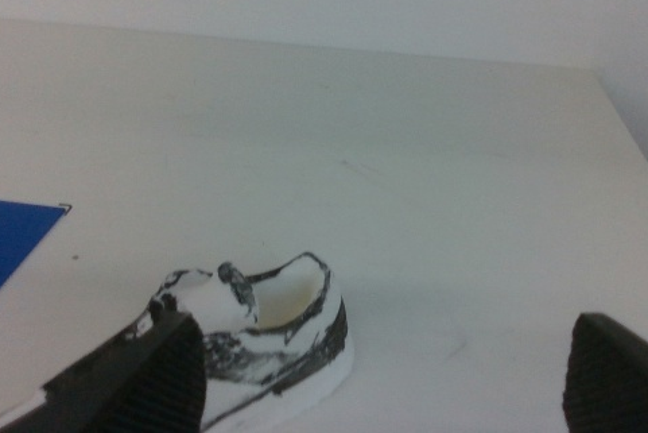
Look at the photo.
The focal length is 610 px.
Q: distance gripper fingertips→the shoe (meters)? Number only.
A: 0.117
